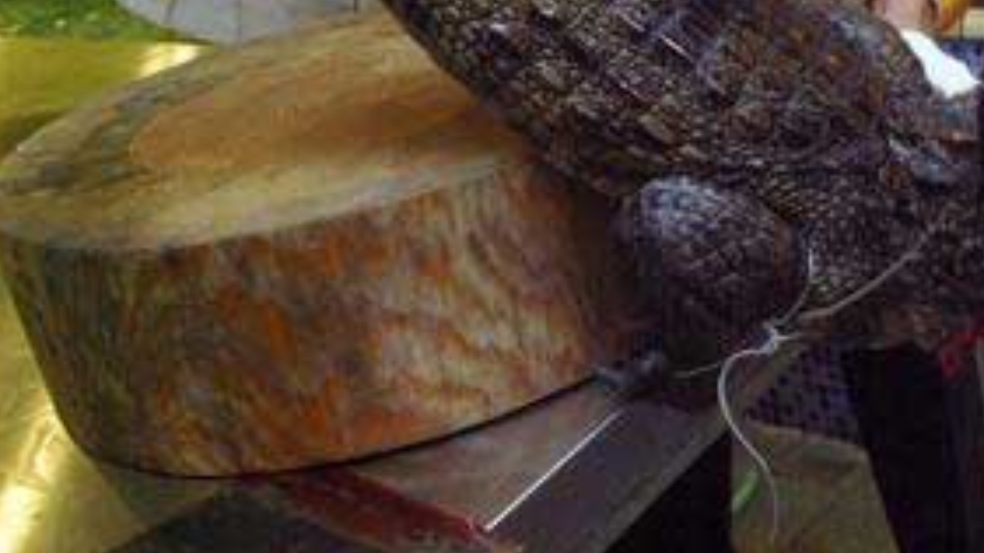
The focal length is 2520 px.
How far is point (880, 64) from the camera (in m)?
2.056
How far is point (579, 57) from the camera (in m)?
1.959
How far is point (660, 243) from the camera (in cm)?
194.2
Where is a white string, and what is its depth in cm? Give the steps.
Location: (765, 355)
Edge pixels: (768, 540), (908, 250)
Apparent span = √((908 - 768)² + (540 - 250)²) = 322 px
Physical span ≈ 25.7 cm
Distance from the camera = focal length × physical span / apparent span = 2520 × 25.7 / 322 = 201.1 cm
